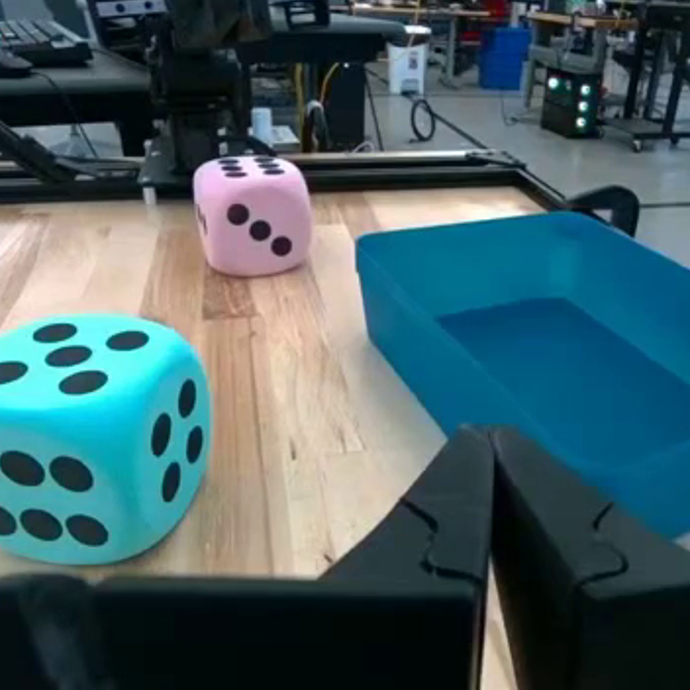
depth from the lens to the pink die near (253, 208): 486 millimeters
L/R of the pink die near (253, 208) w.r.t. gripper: Left
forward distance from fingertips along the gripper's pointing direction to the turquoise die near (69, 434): 102 millimeters
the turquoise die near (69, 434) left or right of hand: Left
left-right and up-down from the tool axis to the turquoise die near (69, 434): Left: 137 millimeters / down: 54 millimeters
